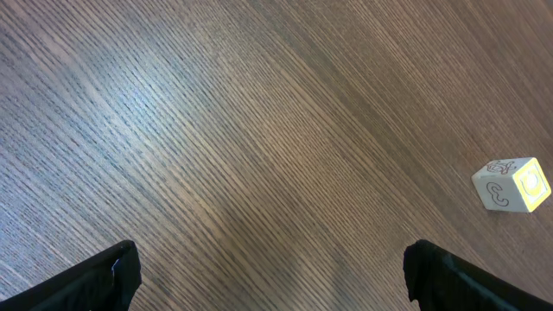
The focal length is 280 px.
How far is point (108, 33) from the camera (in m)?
0.15
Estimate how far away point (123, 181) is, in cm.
14.7
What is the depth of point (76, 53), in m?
0.15
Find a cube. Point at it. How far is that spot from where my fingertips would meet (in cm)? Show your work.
Where the fingertips would meet: pixel (275, 255), depth ≈ 9.5 cm
Cube: pixel (513, 189), depth ≈ 19.5 cm
Ahead = object depth - fingertip depth = 19.5 - 9.5 = 10.0 cm
Right of the fingertips ≈ 16.7 cm
Down from the fingertips ≈ -1.0 cm
Straight-line distance = sqrt(ahead^2 + right^2 + down^2) = sqrt(10.0^2 + 16.7^2 + (-1.0)^2) = 19.5 cm
